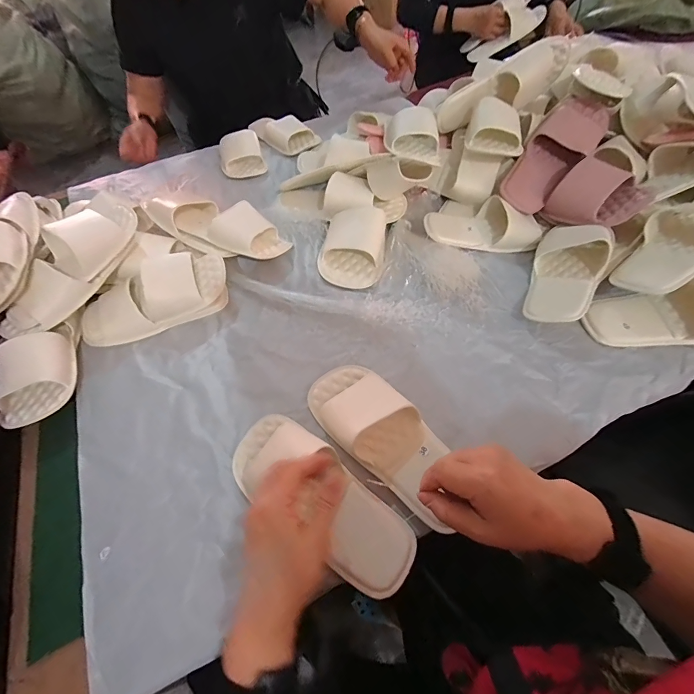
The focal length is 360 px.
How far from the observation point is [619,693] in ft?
0.793

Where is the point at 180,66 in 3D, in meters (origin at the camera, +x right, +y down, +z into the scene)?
(-0.450, -0.757, 0.960)

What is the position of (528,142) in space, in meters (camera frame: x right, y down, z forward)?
(0.324, -0.364, 0.634)

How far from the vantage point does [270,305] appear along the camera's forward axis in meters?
0.564

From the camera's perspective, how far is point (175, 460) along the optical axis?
43.1cm

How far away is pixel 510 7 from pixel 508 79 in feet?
2.511

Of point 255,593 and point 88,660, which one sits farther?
point 88,660

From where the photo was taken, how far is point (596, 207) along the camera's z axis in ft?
1.829

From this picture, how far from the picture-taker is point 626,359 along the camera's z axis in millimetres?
476

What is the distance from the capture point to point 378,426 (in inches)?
16.96

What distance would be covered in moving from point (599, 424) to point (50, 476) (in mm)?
680

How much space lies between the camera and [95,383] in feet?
1.657

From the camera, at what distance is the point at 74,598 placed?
0.355 meters

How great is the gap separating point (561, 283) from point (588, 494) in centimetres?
32.9

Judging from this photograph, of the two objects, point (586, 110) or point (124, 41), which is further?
point (124, 41)

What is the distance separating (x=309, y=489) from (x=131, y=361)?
1.253ft

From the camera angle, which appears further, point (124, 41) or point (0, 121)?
point (0, 121)

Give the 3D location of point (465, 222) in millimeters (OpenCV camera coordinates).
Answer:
(208, -220, 625)

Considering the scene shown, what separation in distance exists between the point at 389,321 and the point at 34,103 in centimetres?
244.4

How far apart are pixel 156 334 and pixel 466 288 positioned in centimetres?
48.3

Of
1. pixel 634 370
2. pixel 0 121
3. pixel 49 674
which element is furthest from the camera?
pixel 0 121

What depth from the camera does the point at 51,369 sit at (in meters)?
0.471

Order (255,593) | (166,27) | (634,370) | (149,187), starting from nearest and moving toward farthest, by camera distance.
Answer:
(255,593), (634,370), (149,187), (166,27)
